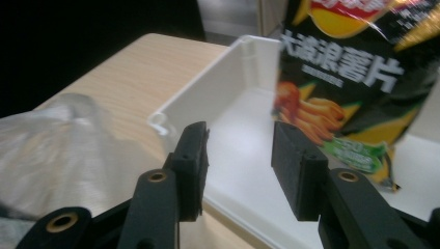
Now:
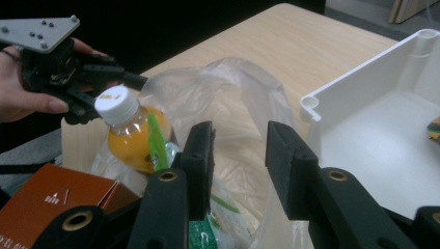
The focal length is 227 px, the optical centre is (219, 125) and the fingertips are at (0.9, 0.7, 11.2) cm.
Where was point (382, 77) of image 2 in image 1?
[227, 80]
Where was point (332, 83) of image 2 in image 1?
[176, 96]
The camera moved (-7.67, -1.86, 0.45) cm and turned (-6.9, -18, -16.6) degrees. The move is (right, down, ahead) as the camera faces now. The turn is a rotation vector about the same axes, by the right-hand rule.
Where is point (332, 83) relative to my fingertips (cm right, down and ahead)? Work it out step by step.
Match in image 1: (176, 96)
Lens distortion: small
Without the rotation = (176, 96) rotated by (6.9, 18, 16.6) degrees = (261, 67)
Parallax in x = 261 - 332 = -71 px
Pixels from centre = 261 - 219 = 42 px
Depth = (focal length * move right - pixels from centre * move ahead) / parallax = (227 * (-7.67) - 42 * 0.45) / (-71) = (-1741.09 - 18.9) / (-71) = -1759.99 / (-71) = 24.8 cm
Right of the camera = (x - centre x) * depth / focal length = (332 - 219) * 24.8 / 227 = 12.3 cm
Down from the camera = (y - centre y) * depth / focal length = (83 - 125) * 24.8 / 227 = -4.6 cm
From the fingertips = (right, down, depth) - fingertips = (12.3, -4.6, 24.8) - (0.9, 0.7, 11.2) = (11.4, -5.3, 13.6) cm
If I closed now, would that point be between the fingertips? no
